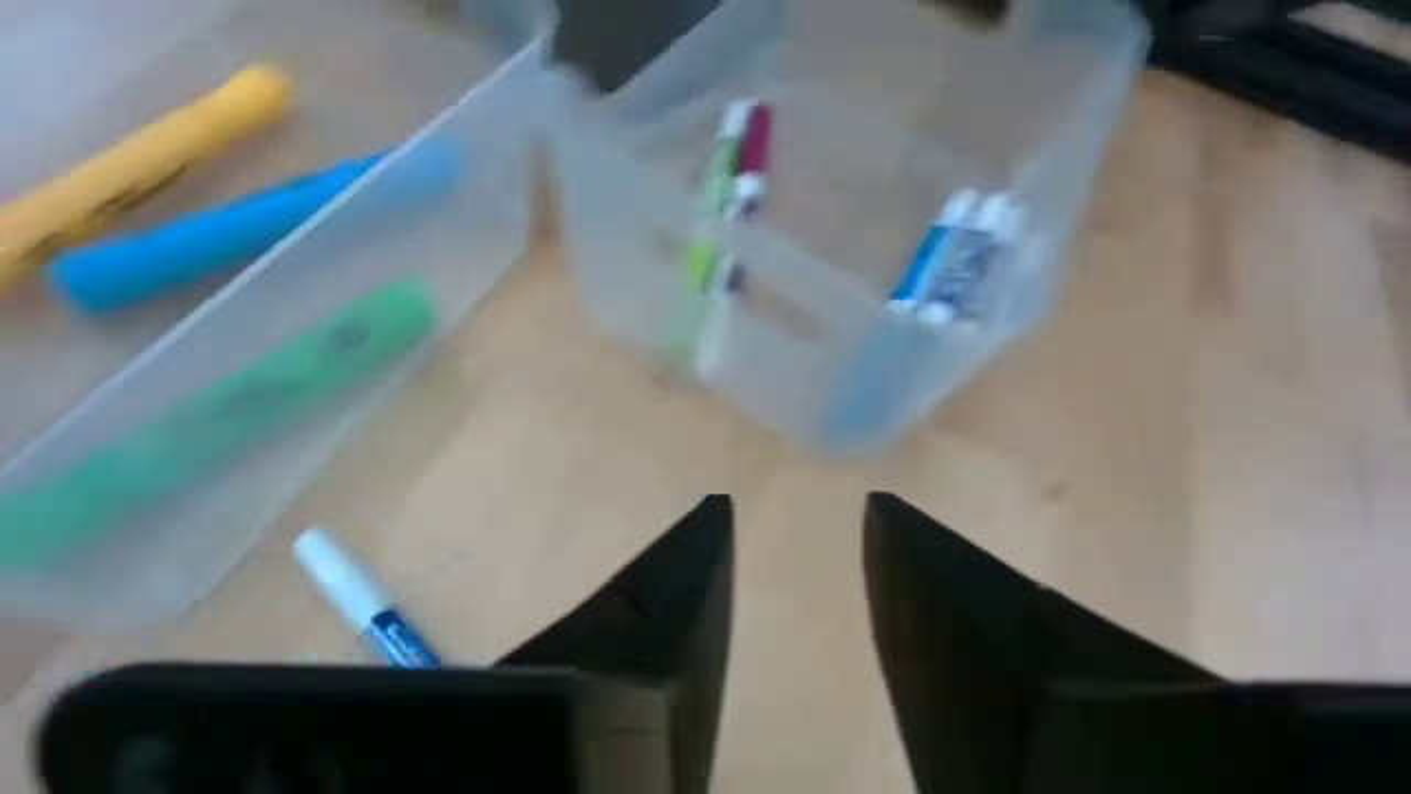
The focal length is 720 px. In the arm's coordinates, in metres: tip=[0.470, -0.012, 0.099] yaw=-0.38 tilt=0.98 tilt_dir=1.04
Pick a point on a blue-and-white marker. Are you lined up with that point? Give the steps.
Blue-and-white marker: at (364, 607)
Spot straight below the gripper: (668, 688)
Offset right in the picture ≈ -0.080 m
Offset up in the picture ≈ 0.015 m
Picture right, in the arm's axes = (cos(yaw), sin(yaw)) = (cos(-0.38), sin(-0.38)) = (0.929, -0.371)
Picture up, in the arm's axes = (-sin(yaw), cos(yaw)) = (0.371, 0.929)
Move = offset right × picture right + offset up × picture up = -0.080 × (0.929, -0.371) + 0.015 × (0.371, 0.929) = (-0.069, 0.044) m
Goal = tip + move = (0.470, -0.012) + (-0.069, 0.044) = (0.401, 0.032) m
Distance to move = √((-0.069)² + 0.044²) = 0.082 m
Lined up (within 0.02 m)? 0.082 ≥ 0.02, so no
